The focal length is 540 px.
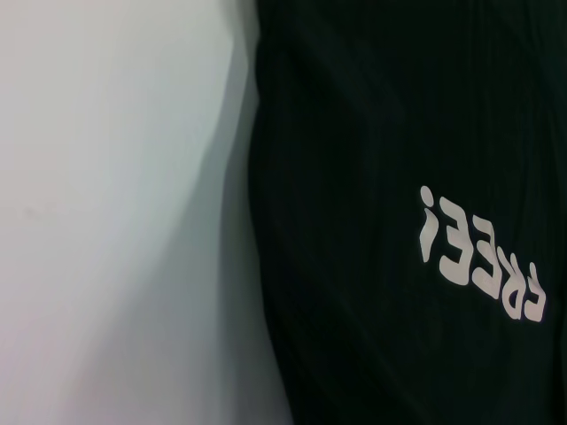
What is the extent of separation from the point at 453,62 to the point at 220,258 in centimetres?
26.4

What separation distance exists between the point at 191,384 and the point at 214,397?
0.01 meters

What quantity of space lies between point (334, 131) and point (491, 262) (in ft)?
0.58

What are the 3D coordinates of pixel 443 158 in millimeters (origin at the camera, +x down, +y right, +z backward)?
(-37, 106, -347)

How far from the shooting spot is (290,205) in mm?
219

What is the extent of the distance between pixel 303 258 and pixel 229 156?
51mm

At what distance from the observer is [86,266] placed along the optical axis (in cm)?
16.7

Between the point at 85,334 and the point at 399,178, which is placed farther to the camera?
the point at 399,178

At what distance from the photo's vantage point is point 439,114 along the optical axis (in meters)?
0.35

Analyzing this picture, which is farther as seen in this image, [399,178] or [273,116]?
[399,178]

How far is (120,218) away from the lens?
0.585 feet

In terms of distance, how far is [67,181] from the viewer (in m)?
0.17

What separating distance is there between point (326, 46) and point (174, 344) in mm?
154

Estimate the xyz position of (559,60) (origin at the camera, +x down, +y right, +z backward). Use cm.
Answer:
(-16.5, 29.8, -57.5)

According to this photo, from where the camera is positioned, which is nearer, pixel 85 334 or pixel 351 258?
pixel 85 334

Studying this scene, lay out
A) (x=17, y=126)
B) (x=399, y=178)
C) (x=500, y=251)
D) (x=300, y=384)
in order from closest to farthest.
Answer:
(x=17, y=126) → (x=300, y=384) → (x=399, y=178) → (x=500, y=251)

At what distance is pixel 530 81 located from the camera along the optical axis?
0.49 m

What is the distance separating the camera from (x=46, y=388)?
151 mm

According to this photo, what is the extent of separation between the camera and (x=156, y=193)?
7.50 inches

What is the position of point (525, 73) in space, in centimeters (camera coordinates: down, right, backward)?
(-12.7, 22.1, -48.6)

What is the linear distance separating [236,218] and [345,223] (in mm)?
58

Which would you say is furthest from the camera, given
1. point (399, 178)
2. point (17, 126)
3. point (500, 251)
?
point (500, 251)

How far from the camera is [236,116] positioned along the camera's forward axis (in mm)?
228
